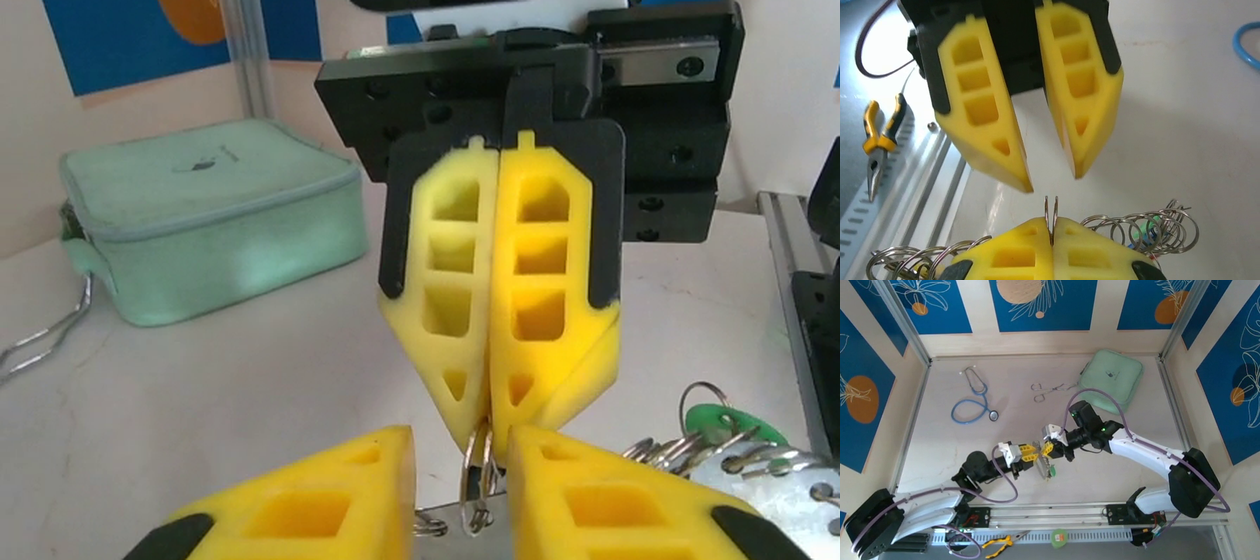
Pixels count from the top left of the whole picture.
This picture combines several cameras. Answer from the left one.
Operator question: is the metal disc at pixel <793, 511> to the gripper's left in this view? no
